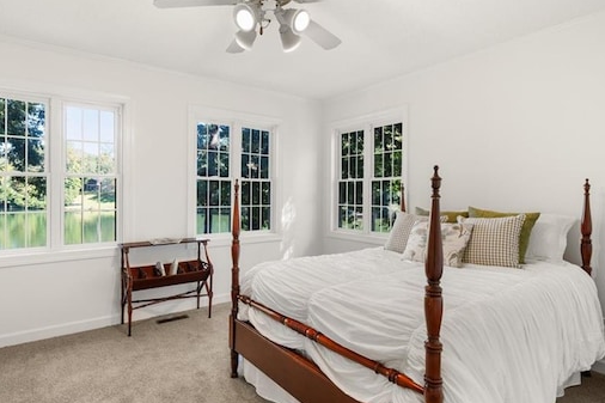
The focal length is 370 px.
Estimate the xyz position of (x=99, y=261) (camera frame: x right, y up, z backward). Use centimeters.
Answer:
(-202, -59, -362)

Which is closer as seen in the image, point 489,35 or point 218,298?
point 489,35

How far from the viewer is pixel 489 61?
3.48 meters

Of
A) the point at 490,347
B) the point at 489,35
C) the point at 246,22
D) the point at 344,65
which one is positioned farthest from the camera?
the point at 344,65

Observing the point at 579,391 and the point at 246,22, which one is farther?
the point at 579,391

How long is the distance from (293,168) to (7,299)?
3.38 metres

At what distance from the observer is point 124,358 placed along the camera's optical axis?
295 centimetres

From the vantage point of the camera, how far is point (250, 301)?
2551mm

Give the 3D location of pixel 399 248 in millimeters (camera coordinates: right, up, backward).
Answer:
(859, -411, -3364)

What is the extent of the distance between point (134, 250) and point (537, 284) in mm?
3479

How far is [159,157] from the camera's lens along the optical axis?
156 inches

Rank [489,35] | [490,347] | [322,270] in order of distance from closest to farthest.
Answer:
[490,347] < [322,270] < [489,35]

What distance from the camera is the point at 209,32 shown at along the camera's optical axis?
304 cm

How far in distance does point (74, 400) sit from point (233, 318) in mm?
1106

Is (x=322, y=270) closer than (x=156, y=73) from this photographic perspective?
Yes

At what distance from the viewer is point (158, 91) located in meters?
3.92

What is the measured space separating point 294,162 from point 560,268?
10.5 feet

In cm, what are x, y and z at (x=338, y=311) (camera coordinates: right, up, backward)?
(18, -56, -191)

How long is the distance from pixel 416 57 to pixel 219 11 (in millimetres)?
2001

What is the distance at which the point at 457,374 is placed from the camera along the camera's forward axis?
4.75ft

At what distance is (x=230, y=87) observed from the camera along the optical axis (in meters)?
4.44

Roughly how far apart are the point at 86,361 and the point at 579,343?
3.41 metres

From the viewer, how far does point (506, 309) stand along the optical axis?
186 centimetres
